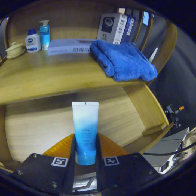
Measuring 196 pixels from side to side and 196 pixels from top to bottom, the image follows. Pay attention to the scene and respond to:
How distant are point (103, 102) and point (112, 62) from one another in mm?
174

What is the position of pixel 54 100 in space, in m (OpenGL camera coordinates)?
(-0.147, -0.009, -0.278)

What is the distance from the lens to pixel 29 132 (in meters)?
0.191

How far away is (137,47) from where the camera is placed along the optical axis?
0.256 meters

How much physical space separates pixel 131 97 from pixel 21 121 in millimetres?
423

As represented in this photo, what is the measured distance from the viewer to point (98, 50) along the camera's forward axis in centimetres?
23.0

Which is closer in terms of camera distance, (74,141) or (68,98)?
(74,141)

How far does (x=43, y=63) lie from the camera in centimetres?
21.0

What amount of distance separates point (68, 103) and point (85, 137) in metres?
0.192

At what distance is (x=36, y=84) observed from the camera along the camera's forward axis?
0.524 feet

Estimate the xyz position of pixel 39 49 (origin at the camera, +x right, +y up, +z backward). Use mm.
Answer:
(-233, 240, -259)

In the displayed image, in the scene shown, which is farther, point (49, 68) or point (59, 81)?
point (49, 68)

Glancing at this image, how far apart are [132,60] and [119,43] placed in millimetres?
167

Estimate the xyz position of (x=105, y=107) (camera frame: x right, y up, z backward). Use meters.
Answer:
(0.028, -0.038, -0.312)

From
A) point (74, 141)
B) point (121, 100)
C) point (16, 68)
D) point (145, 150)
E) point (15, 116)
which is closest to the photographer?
point (74, 141)

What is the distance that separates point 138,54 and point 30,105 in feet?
1.365

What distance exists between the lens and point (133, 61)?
0.641ft

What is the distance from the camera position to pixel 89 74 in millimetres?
213

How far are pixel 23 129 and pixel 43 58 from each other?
0.904 feet

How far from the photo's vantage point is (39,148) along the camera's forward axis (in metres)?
0.174

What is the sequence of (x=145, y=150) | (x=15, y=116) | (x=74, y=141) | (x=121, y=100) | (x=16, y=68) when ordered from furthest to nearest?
(x=121, y=100) → (x=15, y=116) → (x=16, y=68) → (x=145, y=150) → (x=74, y=141)

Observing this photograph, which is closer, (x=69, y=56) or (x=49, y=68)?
(x=49, y=68)

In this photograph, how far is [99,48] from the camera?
232mm
